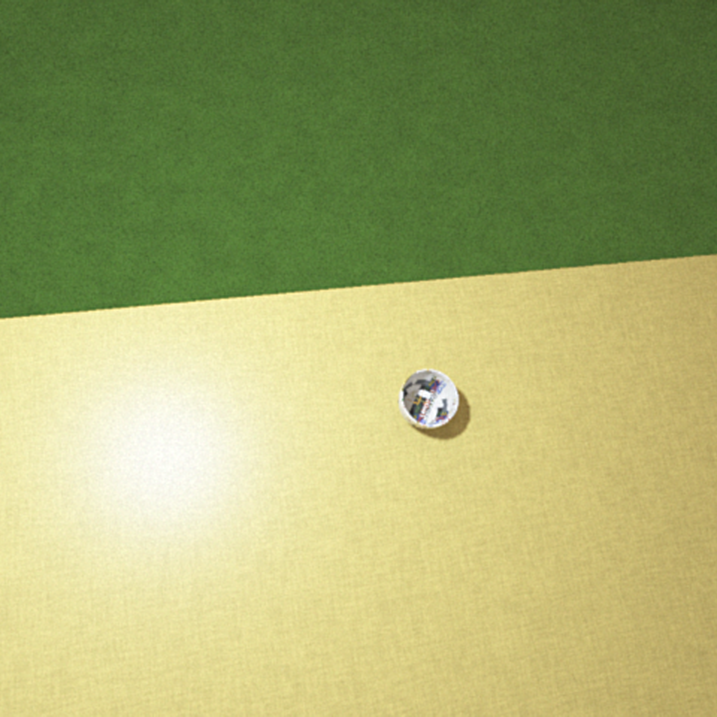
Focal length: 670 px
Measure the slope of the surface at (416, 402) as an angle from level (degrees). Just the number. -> 0
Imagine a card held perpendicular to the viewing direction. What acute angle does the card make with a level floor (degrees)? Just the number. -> 20
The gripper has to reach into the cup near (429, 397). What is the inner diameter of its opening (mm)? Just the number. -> 73
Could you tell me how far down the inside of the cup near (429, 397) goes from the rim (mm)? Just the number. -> 53
